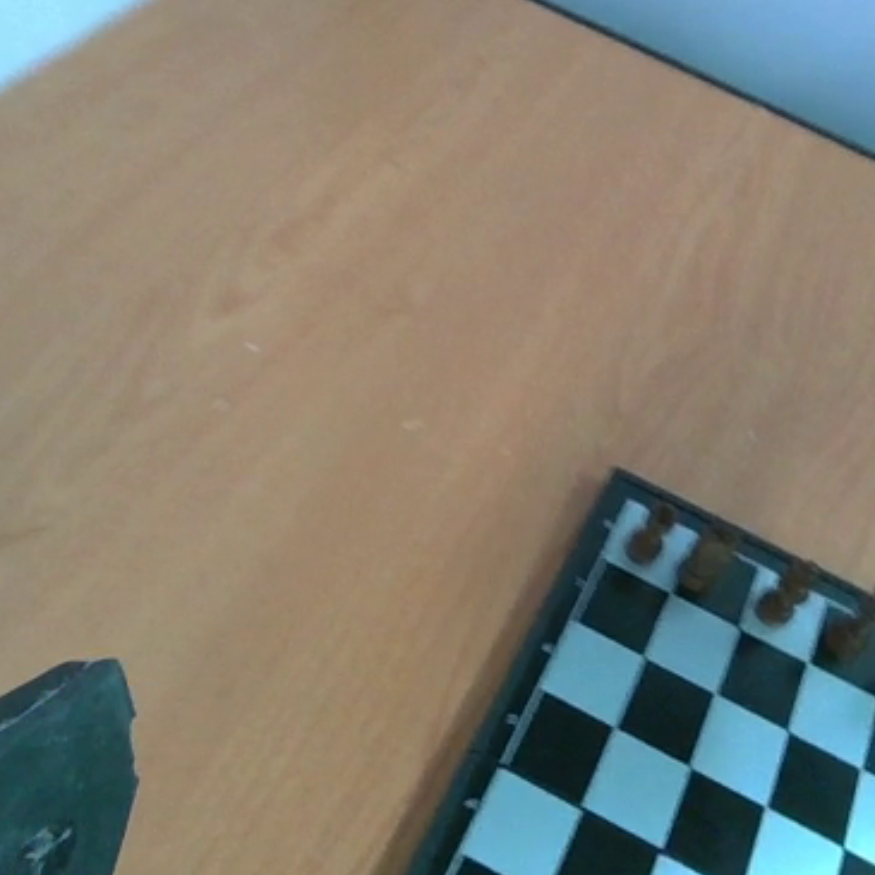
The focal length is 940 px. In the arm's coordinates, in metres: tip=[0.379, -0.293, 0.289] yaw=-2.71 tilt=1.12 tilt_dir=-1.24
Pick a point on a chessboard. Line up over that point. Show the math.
Chessboard: at (689, 780)
Going straight down, the gripper lands: below the picture
Error right in the picture ≈ 0.100 m
Error up in the picture ≈ 0.071 m
Picture right, in the arm's axes = (cos(yaw), sin(yaw)) = (cos(-2.71), sin(-2.71)) = (-0.908, -0.418)
Picture up, in the arm's axes = (-sin(yaw), cos(yaw)) = (0.418, -0.908)
Move = error right · picture right + error up · picture up = 0.100 · (-0.908, -0.418) + 0.071 · (0.418, -0.908) = (-0.061, -0.106) m
Goal = tip + move = (0.379, -0.293) + (-0.061, -0.106) = (0.318, -0.399) m
Length of the move = √((-0.061)² + (-0.106)²) = 0.122 m
Lined up before moving (within 0.02 m)? 0.122 ≥ 0.02, so no
